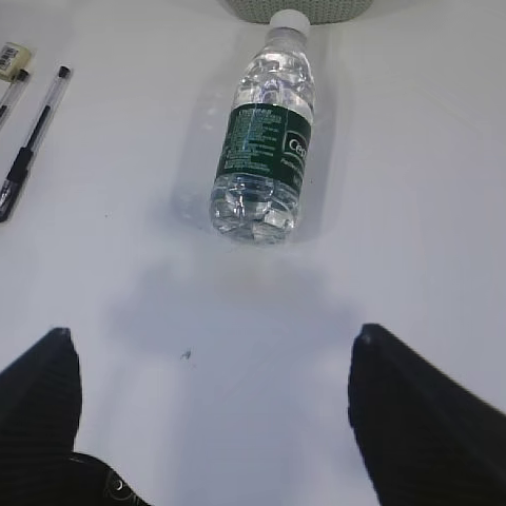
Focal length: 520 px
[request] For the fingers to point straight at the white cap, how much horizontal and vertical travel is needed in millimeters? Roughly is fine. Just the number. Count right and down as positive.
[reply] (64, -59)
[request] Determine which is closer to the fingertips between the pen @ 16,178 and the bottle @ 261,166.
[reply] bottle
[request] How far in front of the tool tip does the white cap sit along the tool axis, ignoring sideways offset in millimeters? Roughly is fine. Just the number.
[reply] 319
